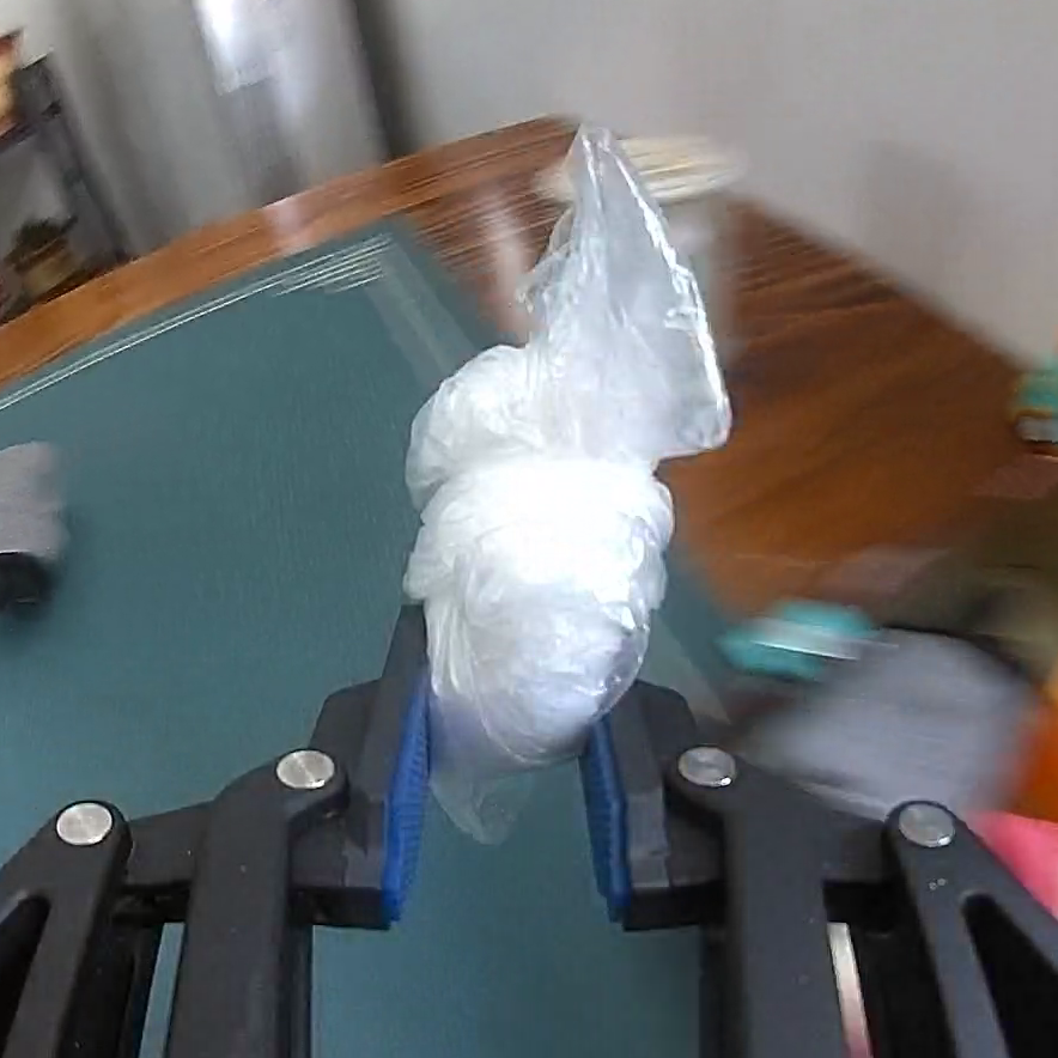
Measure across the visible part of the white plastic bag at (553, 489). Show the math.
Real span ≈ 4.6 cm
Edges: (411, 437), (670, 533)
Span in pixels = √((670 − 411)² + (533 − 437)²) = 276 px
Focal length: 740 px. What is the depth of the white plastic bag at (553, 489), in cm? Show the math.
Distance = focal length × real span / span in pixels = 740 × 4.6 / 276 = 12.3 cm
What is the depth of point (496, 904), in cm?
17.8
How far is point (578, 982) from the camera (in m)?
0.156
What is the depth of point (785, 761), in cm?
13.9
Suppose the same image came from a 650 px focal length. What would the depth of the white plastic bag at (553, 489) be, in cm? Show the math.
Distance = focal length × real span / span in pixels = 650 × 4.6 / 276 = 10.8 cm
